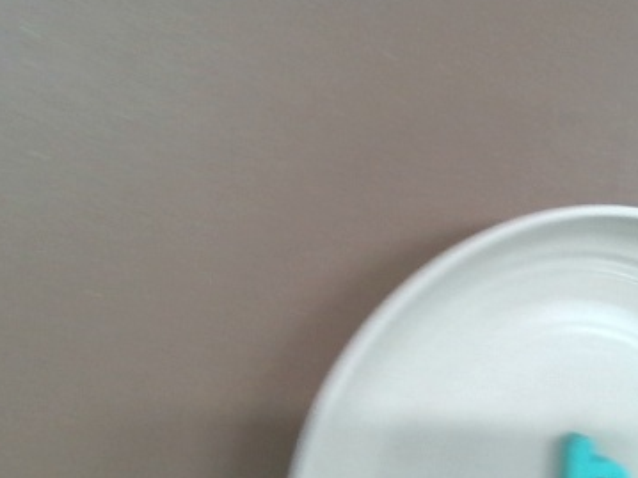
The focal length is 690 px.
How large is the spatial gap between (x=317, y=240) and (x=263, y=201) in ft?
0.066

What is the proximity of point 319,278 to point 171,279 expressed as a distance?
0.044 meters

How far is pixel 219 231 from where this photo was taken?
216 mm

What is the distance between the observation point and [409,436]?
0.699 ft

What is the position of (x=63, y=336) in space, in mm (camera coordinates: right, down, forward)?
(-74, 29, 211)

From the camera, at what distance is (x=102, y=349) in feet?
0.695

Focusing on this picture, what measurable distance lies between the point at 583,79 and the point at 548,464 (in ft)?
0.434

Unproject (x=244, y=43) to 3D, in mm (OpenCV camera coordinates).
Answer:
(-22, -59, 219)

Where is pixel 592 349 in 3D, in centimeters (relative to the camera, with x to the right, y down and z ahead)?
(9.3, 3.7, 22.1)

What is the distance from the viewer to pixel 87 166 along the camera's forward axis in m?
0.213

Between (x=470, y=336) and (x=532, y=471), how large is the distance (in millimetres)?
52

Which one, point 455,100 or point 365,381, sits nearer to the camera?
point 365,381

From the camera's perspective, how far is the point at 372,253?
22.0 cm

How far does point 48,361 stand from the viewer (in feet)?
0.690

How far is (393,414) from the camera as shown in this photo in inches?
8.35

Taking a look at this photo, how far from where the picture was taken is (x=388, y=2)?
0.735 ft

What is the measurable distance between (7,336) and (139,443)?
4.8 cm

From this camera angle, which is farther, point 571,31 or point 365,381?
point 571,31

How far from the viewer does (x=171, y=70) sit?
0.217 m

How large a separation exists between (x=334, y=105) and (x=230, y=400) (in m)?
0.097
